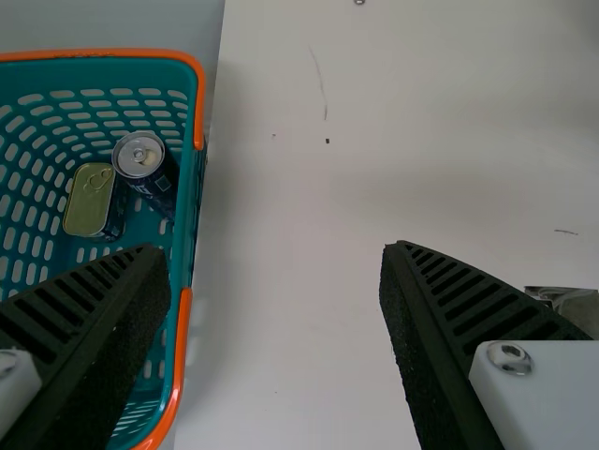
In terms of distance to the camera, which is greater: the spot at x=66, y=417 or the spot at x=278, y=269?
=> The spot at x=278, y=269.
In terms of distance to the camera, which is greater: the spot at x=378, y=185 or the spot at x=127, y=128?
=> The spot at x=127, y=128.
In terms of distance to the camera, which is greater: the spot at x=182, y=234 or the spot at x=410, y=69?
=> The spot at x=410, y=69.
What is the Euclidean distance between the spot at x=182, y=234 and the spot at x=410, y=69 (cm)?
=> 31.9 centimetres.
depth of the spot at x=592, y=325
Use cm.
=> 33.2 centimetres.
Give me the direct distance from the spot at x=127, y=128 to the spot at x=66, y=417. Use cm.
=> 47.3 centimetres.
